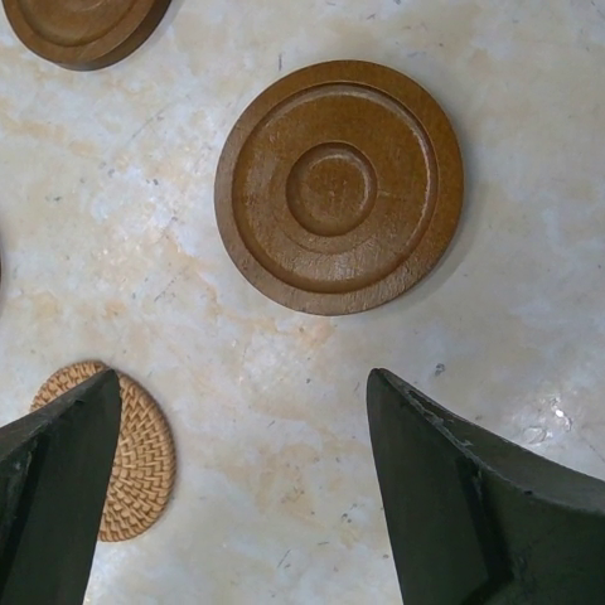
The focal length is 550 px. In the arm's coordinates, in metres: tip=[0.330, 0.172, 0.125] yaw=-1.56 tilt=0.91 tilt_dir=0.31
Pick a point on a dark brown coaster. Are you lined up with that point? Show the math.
Dark brown coaster: pixel (340, 175)
Going straight down, the gripper lands at: (331, 347)
Offset right in the picture ≈ 0.006 m
Offset up in the picture ≈ 0.076 m
Picture right, in the arm's axes = (cos(yaw), sin(yaw)) = (cos(-1.56), sin(-1.56)) = (0.011, -1.000)
Picture up, in the arm's axes = (-sin(yaw), cos(yaw)) = (1.000, 0.011)
Move = offset right × picture right + offset up × picture up = 0.006 × (0.011, -1.000) + 0.076 × (1.000, 0.011) = (0.076, -0.005) m
Target = tip + move = (0.330, 0.172) + (0.076, -0.005) = (0.406, 0.167) m
Length of the move = √(0.076² + (-0.005)²) = 0.076 m
Lined up (within 0.02 m)? 0.076 ≥ 0.02, so no
